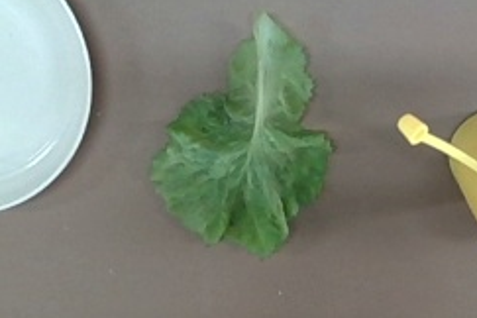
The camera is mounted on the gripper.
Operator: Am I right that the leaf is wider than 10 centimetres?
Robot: yes
